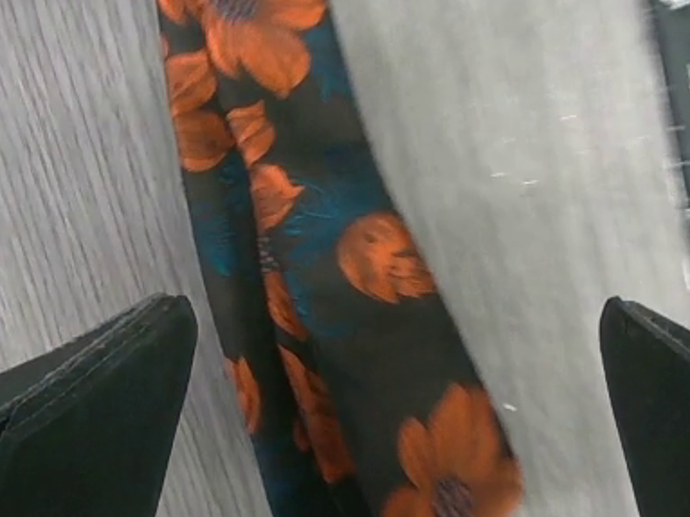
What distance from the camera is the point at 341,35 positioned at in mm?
183

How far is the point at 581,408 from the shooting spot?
195mm

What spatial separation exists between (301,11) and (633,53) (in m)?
0.087

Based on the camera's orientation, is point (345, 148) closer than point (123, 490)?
No

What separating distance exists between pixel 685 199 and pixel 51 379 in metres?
0.158

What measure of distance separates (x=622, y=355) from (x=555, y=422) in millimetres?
70

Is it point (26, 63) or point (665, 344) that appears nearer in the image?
point (665, 344)

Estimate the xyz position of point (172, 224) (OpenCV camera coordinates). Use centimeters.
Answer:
(-4.6, -0.9, 19.5)

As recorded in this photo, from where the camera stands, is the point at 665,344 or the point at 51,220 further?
the point at 51,220

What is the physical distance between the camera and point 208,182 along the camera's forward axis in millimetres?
188

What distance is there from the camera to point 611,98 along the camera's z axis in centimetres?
18.0

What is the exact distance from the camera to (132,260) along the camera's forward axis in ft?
0.648

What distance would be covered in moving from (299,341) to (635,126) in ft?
0.340

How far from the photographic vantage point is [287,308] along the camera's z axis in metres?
0.179

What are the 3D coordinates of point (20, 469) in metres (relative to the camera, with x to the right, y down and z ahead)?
(-0.038, 0.025, 0.087)

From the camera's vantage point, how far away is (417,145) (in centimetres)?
18.6

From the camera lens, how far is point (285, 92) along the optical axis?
0.176 metres

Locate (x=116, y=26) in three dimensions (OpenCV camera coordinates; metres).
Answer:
(-0.059, -0.061, 0.187)

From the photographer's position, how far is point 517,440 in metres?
0.198

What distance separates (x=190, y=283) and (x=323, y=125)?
0.189 feet

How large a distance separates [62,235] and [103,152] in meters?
0.025
